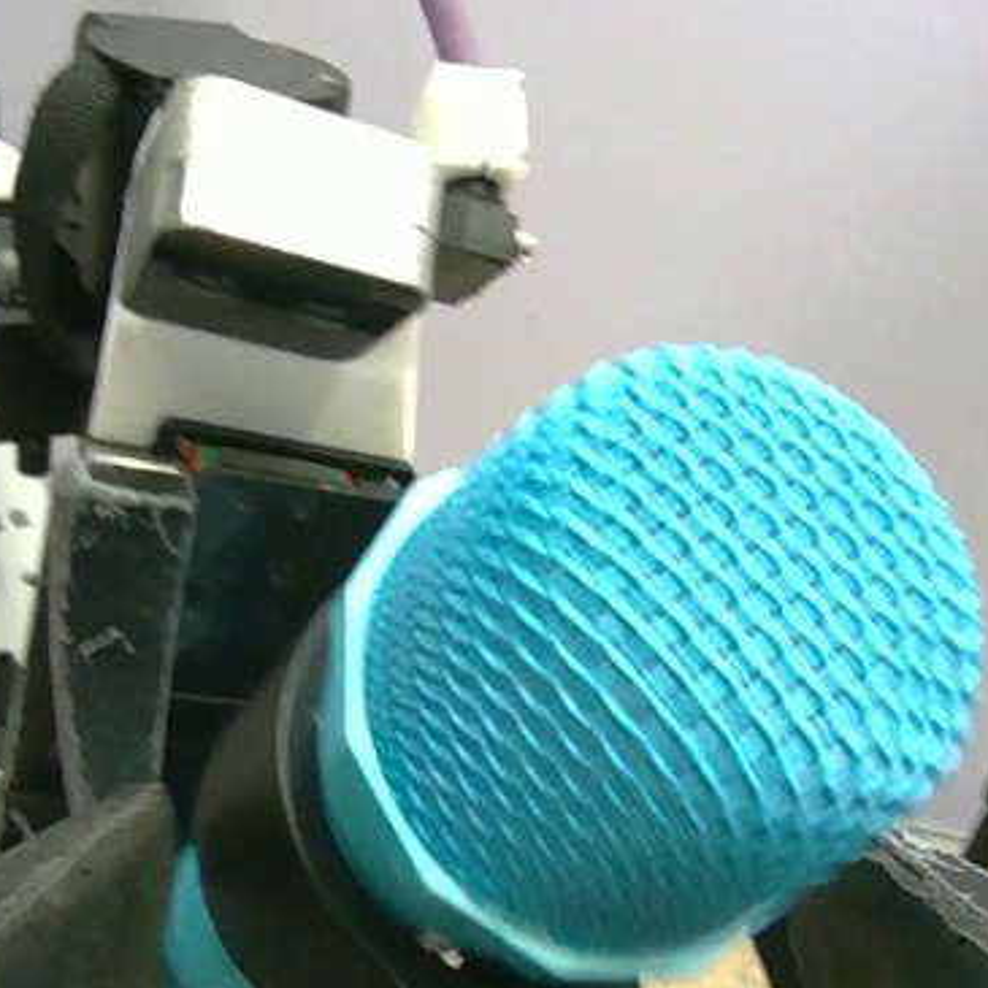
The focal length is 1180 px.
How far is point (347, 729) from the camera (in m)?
0.098
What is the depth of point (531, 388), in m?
0.659
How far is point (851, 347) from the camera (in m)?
0.616
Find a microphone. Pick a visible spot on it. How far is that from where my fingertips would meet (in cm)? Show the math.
Where the fingertips would meet: at (466, 869), depth ≈ 14.8 cm
Microphone: at (648, 705), depth ≈ 8.5 cm
Forward = object depth - fingertip depth = 8.5 - 14.8 = -6.3 cm
Right of the fingertips ≈ 1.4 cm
Down from the fingertips ≈ -2.3 cm
Straight-line distance = sqrt(forward^2 + right^2 + down^2) = sqrt((-6.3)^2 + 1.4^2 + (-2.3)^2) = 6.9 cm
